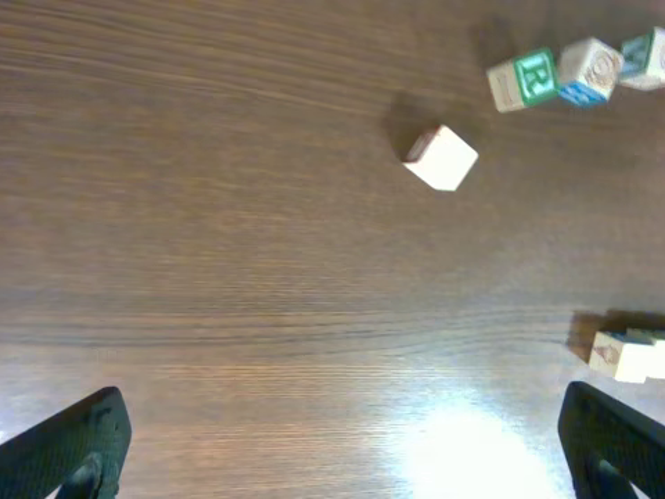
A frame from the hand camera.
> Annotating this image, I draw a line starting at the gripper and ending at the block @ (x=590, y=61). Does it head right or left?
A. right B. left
A
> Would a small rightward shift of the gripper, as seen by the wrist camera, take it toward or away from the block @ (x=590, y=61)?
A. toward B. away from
A
